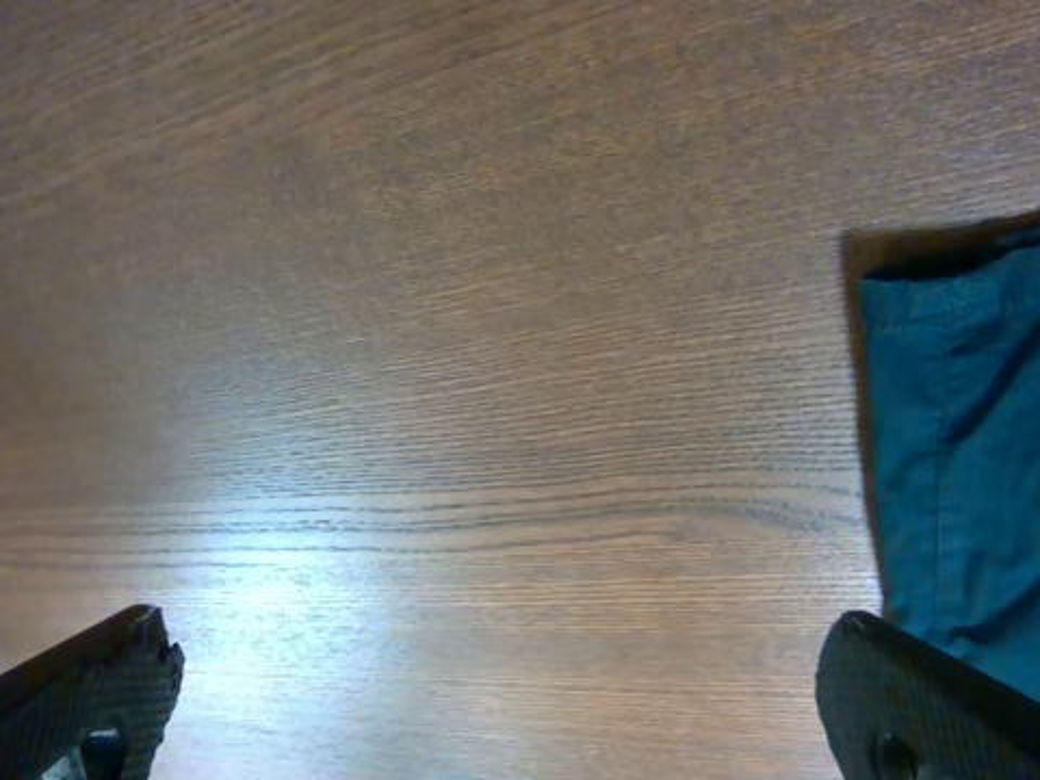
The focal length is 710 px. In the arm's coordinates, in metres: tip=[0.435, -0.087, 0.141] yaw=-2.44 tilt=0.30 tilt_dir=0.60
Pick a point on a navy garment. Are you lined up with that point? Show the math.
Navy garment: pixel (1030, 349)
Where the gripper would land: (635, 325)
Offset right in the picture ~ 0.107 m
Offset up in the picture ~ 0.006 m (measured parallel to the ground, though from here the point appears below the landing spot)
Picture right, in the arm's axes = (cos(yaw), sin(yaw)) = (cos(-2.44), sin(-2.44)) = (-0.764, -0.645)
Picture up, in the arm's axes = (-sin(yaw), cos(yaw)) = (0.645, -0.764)
Move = offset right * picture right + offset up * picture up = 0.107 * (-0.764, -0.645) + 0.006 * (0.645, -0.764) = (-0.078, -0.074) m
New position = tip + move = (0.435, -0.087) + (-0.078, -0.074) = (0.357, -0.161) m
Distance to move = sqrt((-0.078)**2 + (-0.074)**2) = 0.108 m
Lined up (within 0.02 m)? 0.108 >= 0.02, so no
